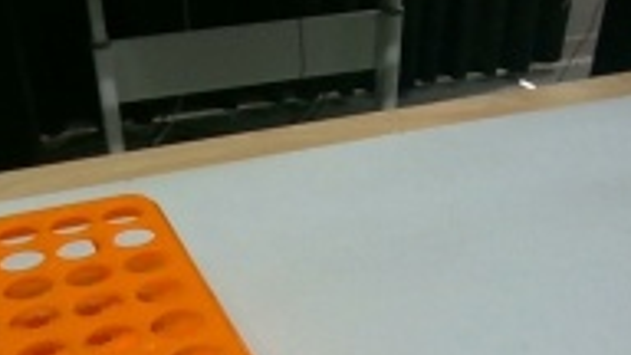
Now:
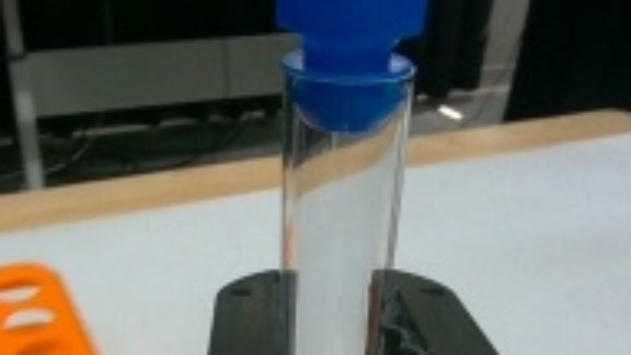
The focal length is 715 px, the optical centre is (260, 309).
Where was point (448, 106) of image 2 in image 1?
[528, 80]
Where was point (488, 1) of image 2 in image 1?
out of view
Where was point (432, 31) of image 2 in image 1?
[511, 1]
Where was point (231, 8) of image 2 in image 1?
out of view
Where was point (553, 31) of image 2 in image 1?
out of view
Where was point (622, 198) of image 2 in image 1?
out of view
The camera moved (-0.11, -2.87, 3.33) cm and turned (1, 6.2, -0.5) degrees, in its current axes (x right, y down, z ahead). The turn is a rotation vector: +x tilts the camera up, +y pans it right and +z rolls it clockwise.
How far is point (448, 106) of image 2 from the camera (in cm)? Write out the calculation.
Same point in image 1: (528, 80)
Lens distortion: small
Corrected for the turn = (528, 80) rotated by (-1, -6.2, 0.5) degrees = (444, 103)
Shift in x = 444 − 448 = -4 px, too small to triangulate
Depth by eye ≈ 257.2 cm
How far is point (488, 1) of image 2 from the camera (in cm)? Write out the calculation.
Same point in image 1: out of view, so can't triangulate
Depth by eye ≈ 251.5 cm
